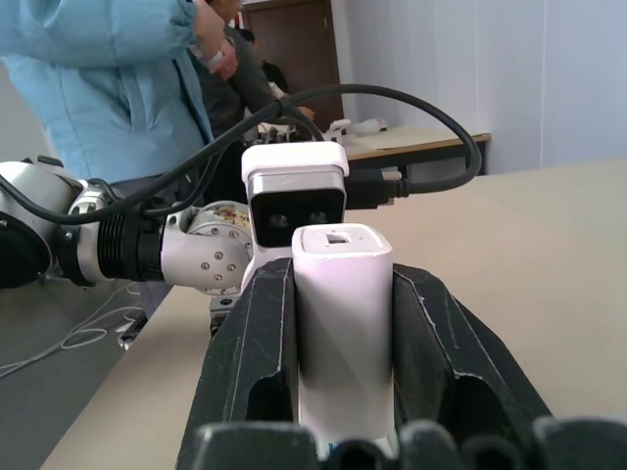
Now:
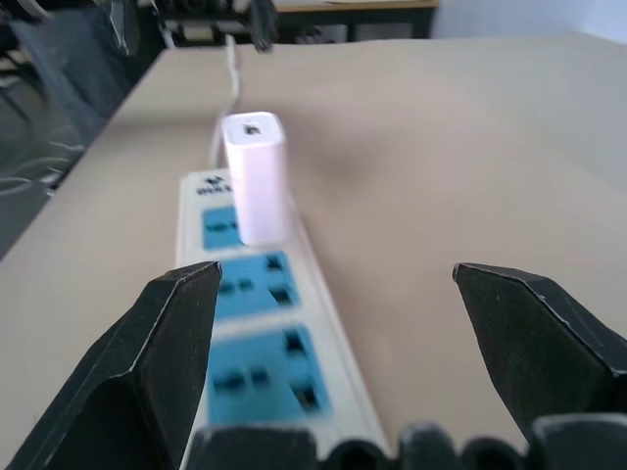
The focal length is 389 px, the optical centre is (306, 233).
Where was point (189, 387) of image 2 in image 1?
on the gripper
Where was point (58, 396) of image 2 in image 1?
on the gripper
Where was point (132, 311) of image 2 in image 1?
on the gripper
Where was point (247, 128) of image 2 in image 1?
moved
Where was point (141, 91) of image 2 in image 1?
hidden
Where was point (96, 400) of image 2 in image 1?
on the gripper
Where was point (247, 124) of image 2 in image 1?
moved
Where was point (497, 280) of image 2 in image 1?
on the gripper
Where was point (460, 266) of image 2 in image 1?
on the gripper
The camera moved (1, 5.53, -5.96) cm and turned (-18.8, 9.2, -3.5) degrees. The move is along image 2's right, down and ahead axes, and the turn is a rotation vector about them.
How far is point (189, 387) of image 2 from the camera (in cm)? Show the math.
In image 1: it moves with the camera, so can't triangulate
Estimated depth ≈ 7.6 cm
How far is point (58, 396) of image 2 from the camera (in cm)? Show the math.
In image 1: it moves with the camera, so can't triangulate
Estimated depth ≈ 5.6 cm
